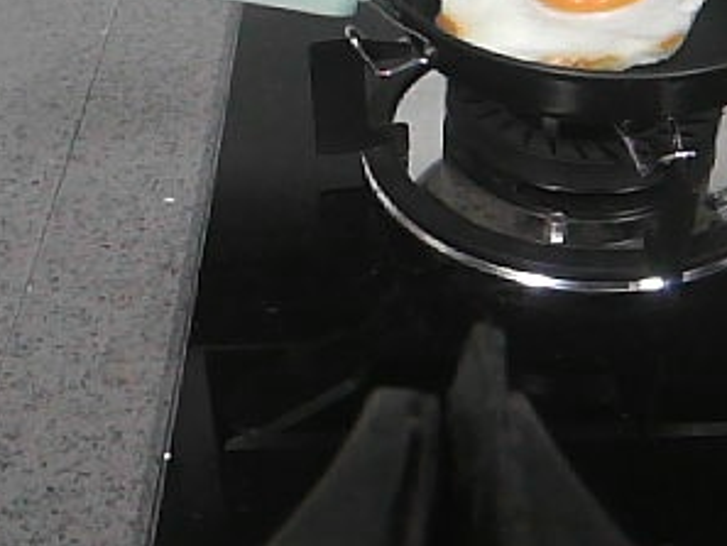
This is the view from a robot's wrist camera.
### Say the depth of point x=468, y=412. Measure in inches. A rough figure will do.
It's 5 in away.

### If I drew a straight line from point x=613, y=463 to point x=35, y=243, how long would it be, in inches? A rough figure will do.
9 in or so.

### How far into the scene is point x=255, y=86, counting from the camera, in inches? A rough figure will do.
The depth is 21 in.

### How far away does point x=35, y=243 sit from the point where this was shot, in inches? A rough figure will do.
It's 18 in away.

### point x=613, y=463 further from lens than point x=361, y=128
Write 1 for yes and 0 for no.
0

### What's the camera's distance to point x=596, y=170, in inches? A rough figure will do.
About 17 in.

### How far is point x=33, y=331 from me, looking through this camera, in inches? A rough figure will do.
Roughly 17 in from the viewpoint.

